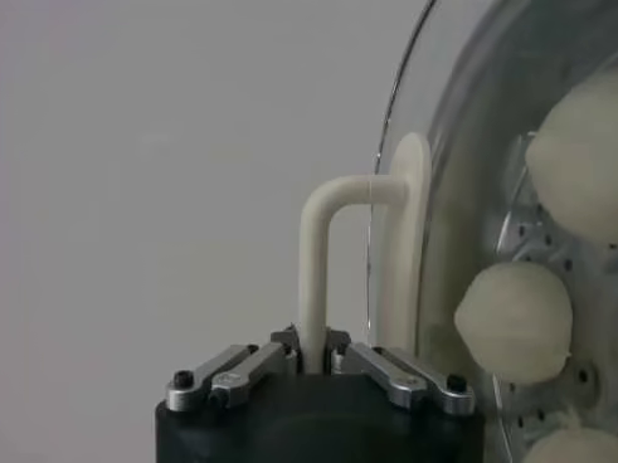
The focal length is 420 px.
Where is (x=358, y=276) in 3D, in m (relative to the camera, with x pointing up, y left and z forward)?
(-0.057, -0.062, 0.532)

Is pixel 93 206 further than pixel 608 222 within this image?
Yes

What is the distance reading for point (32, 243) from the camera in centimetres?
49.6

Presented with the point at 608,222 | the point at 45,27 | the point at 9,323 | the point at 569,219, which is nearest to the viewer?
the point at 608,222

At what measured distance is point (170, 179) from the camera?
495 mm

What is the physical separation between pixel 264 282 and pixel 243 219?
0.084m

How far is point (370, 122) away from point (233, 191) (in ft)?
0.600

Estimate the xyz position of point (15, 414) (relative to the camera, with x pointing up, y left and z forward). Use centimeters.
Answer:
(-24.4, 39.2, 53.0)

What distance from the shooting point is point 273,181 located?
1.654 ft

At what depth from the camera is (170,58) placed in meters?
0.460

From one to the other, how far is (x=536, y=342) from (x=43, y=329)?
552 mm

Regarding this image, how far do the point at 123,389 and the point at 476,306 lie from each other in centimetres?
47.8

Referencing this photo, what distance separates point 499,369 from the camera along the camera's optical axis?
24.5 centimetres

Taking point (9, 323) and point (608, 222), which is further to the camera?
point (9, 323)

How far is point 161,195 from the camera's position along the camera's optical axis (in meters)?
0.500

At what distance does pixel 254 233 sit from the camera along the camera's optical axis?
51.6 centimetres

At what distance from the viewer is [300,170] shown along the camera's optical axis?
0.501 meters
